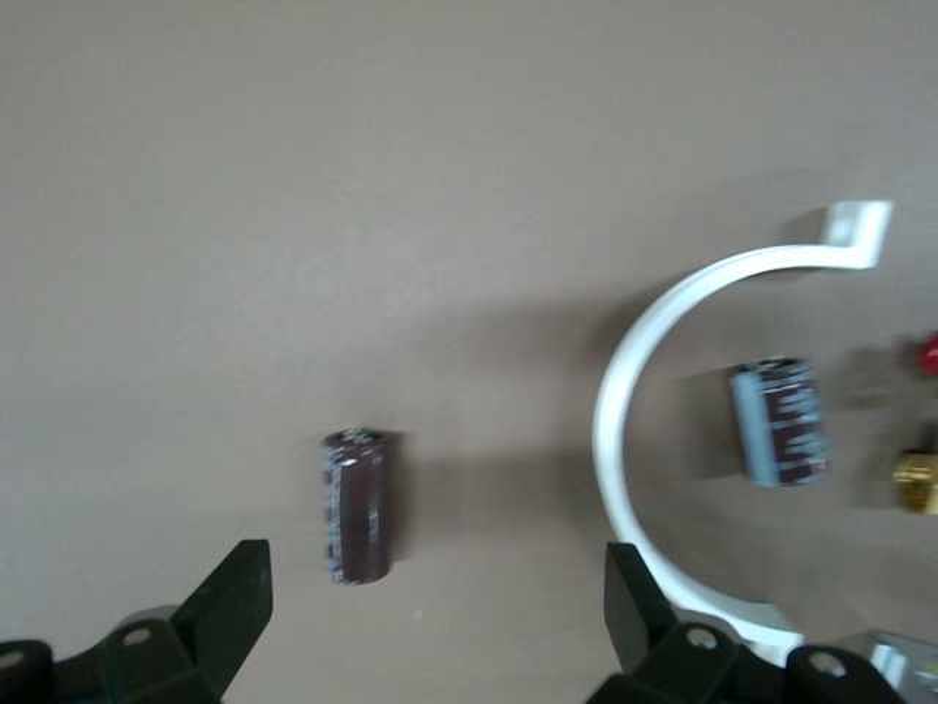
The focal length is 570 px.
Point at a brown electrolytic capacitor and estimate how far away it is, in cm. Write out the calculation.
Position in the image: (356, 453)
Edges: (356, 429), (356, 583)
Apparent size = 583 - 429 = 154 px
Physical size ≈ 6.7 cm
Distance from the camera = focal length * physical size / apparent size = 570 * 6.7 / 154 = 24.8 cm
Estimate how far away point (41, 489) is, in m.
0.28
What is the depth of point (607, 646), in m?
0.26
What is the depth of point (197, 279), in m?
0.27
